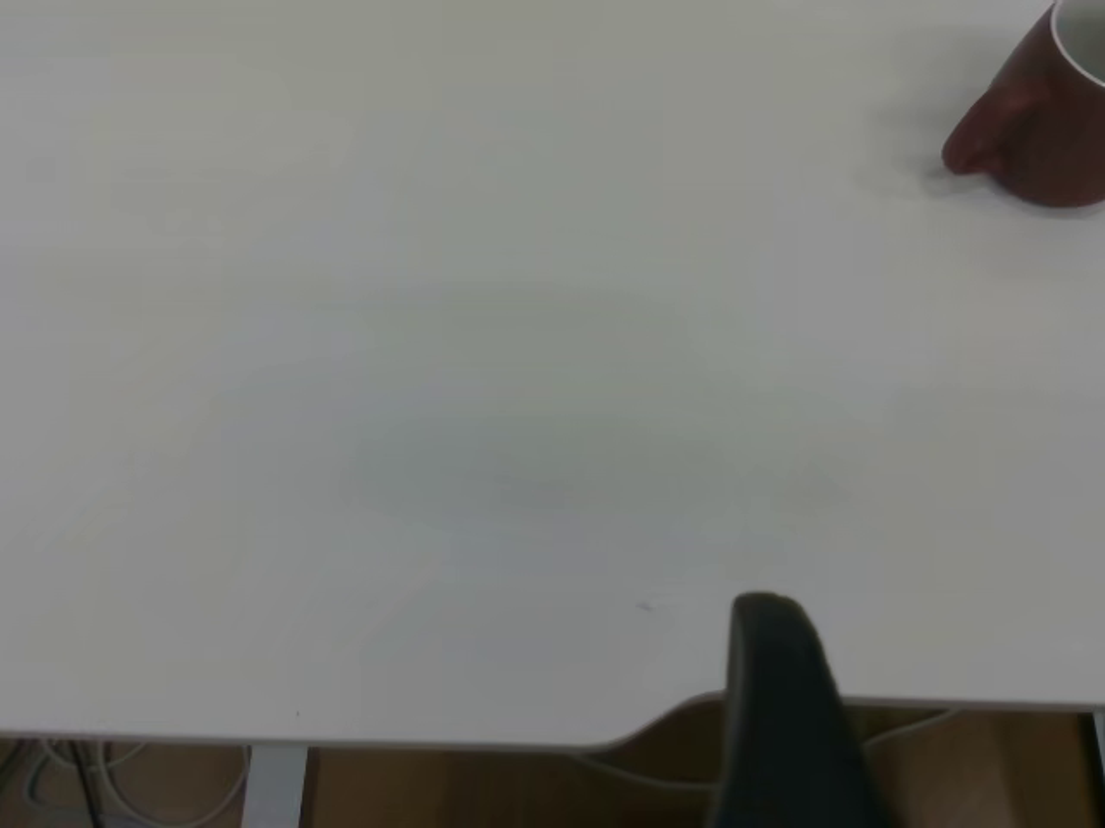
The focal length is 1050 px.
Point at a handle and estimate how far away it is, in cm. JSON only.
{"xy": [972, 147], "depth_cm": 56.9}
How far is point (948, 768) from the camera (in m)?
1.208
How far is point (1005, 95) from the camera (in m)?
0.543
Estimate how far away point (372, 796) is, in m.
1.150
